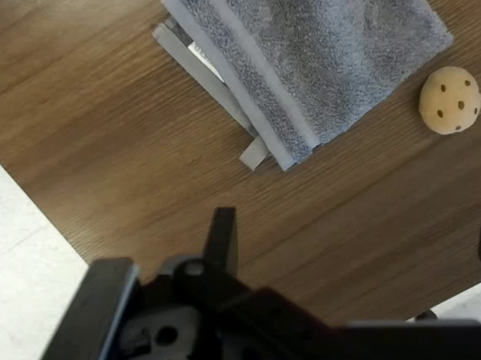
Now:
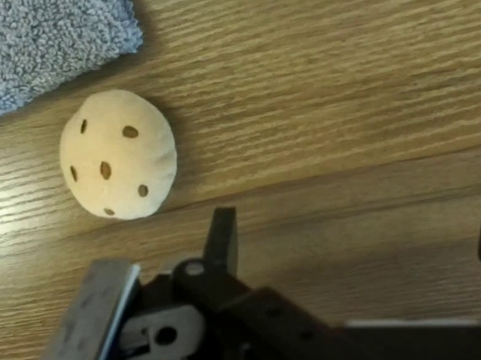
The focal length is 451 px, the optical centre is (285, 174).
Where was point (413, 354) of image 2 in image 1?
on the gripper
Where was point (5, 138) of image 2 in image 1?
[380, 116]
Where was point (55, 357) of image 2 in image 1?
on the gripper
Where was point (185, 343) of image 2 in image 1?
on the gripper
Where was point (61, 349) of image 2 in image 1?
on the gripper
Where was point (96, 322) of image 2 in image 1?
on the gripper
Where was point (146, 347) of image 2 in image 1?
on the gripper
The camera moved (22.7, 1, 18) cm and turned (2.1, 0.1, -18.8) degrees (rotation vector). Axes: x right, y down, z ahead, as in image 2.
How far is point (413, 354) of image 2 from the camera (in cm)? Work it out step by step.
In image 1: it moves with the camera, so can't triangulate
Estimated depth ≈ 8.7 cm
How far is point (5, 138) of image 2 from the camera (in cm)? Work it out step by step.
In image 1: (380, 116)
Lens distortion: small
Without the rotation = (380, 116) rotated by (-2.1, -0.1, 18.8) degrees = (390, 166)
Disparity in x = 390 - 5 = 385 px
Pixels from centre = 390 - 285 = 105 px
Depth = (focal length · move right - pixels from centre · move ahead) / disparity = (451 · 22.7 - 105 · 18) / 385 = (10237.7 - 1890) / 385 = 8347.7 / 385 = 21.7 cm
